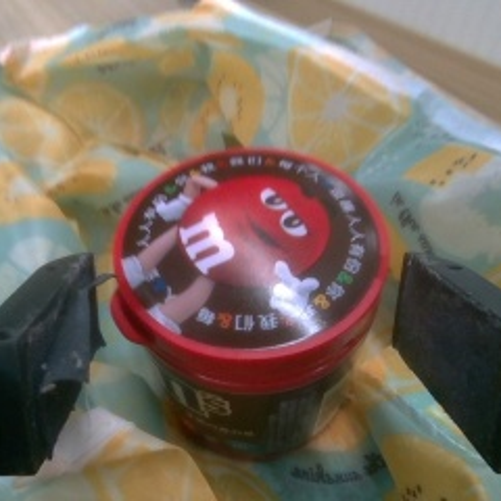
What's the actual width across the red candy tin (centimeters)? A rough figure will do. Digits only.
Answer:
5
